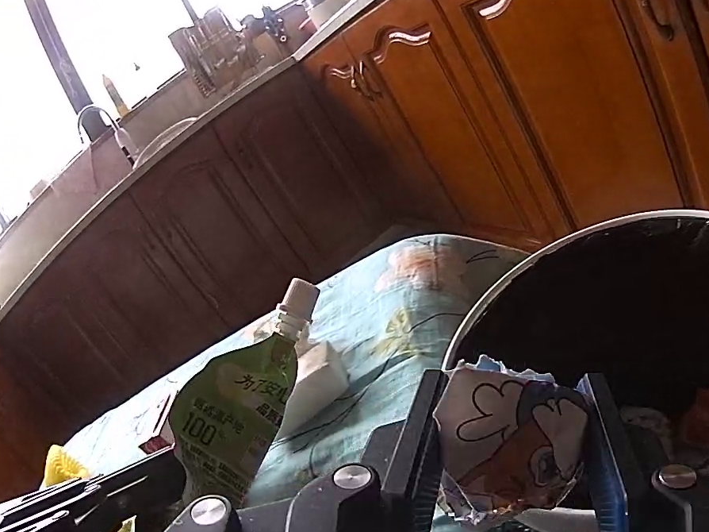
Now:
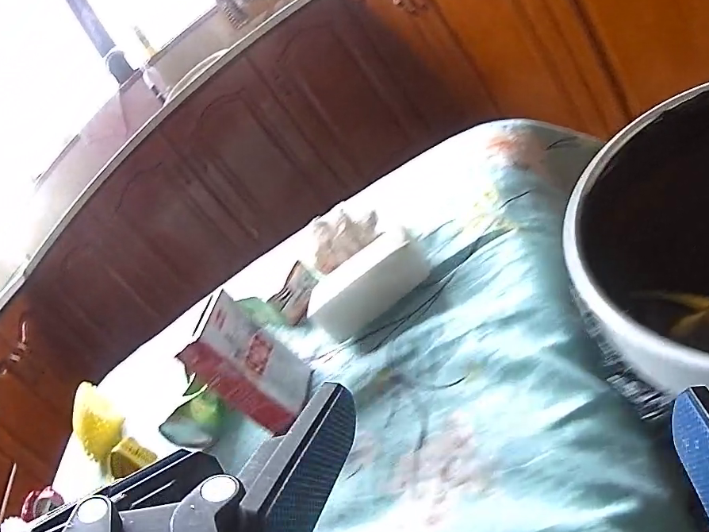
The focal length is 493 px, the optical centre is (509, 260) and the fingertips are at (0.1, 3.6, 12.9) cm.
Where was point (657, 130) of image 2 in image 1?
[544, 265]
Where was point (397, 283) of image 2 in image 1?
[320, 396]
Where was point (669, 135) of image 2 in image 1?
[555, 269]
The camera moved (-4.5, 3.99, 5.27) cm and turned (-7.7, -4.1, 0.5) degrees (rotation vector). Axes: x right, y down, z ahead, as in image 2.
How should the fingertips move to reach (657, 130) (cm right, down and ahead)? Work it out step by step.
In image 1: (544, 265)
Lens distortion: too large to triangulate
Depth by eye ≈ 26.4 cm
Right of the camera ≈ 8.4 cm
Down from the camera ≈ -7.4 cm
Offset = (right, down, depth) - fingertips = (8.4, -7.4, 26.4) - (0.1, 3.6, 12.9) = (8.3, -11.0, 13.5) cm
Between the fingers? no
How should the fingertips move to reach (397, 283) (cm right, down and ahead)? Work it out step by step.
In image 1: (320, 396)
Lens distortion: too large to triangulate
Depth by eye ≈ 29.5 cm
Right of the camera = (x - centre x) * depth / focal length = (397 - 509) * 29.5 / 493 = -6.7 cm
Down from the camera = (y - centre y) * depth / focal length = (283 - 260) * 29.5 / 493 = 1.4 cm
Offset = (right, down, depth) - fingertips = (-6.7, 1.4, 29.5) - (0.1, 3.6, 12.9) = (-6.8, -2.2, 16.6) cm
Between the fingers? no
